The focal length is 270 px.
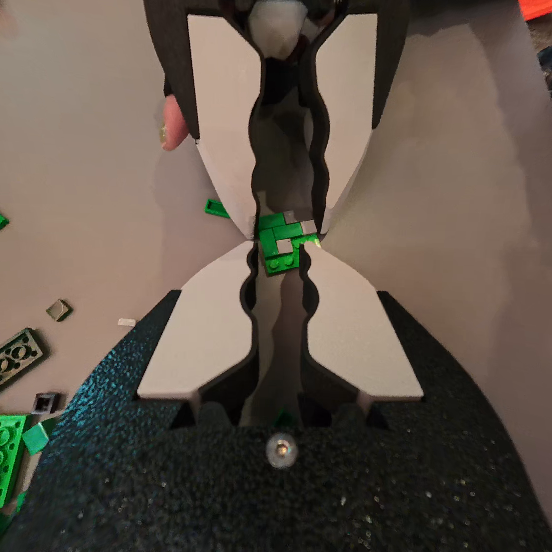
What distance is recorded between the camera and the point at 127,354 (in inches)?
2.88

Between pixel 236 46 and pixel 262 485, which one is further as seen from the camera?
pixel 236 46

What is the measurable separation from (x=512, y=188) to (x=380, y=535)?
0.21 metres

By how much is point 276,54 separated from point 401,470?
6.19 inches

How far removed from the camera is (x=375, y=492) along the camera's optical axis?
4.6cm

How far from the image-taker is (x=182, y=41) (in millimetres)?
93

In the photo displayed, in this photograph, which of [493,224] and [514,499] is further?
[493,224]

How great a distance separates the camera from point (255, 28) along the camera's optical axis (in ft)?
0.36

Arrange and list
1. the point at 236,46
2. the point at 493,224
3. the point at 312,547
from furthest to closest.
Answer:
the point at 493,224, the point at 236,46, the point at 312,547

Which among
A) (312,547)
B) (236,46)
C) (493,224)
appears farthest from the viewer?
(493,224)

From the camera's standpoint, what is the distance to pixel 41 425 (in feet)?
0.38

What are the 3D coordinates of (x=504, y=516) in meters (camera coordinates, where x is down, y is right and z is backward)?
(0.040, 0.038, -0.046)

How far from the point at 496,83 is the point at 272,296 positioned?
0.772 ft

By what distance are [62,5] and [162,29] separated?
0.601ft

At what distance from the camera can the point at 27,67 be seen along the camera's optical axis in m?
0.17

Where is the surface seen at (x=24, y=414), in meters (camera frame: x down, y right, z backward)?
(0.061, -0.112, -0.124)

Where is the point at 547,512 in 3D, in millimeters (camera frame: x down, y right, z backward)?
(108, 125, -127)

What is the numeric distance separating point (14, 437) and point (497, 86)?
35.7cm

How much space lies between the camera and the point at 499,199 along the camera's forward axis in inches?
6.63

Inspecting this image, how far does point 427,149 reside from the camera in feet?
0.57

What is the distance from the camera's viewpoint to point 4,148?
0.15m

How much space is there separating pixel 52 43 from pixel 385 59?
0.22m
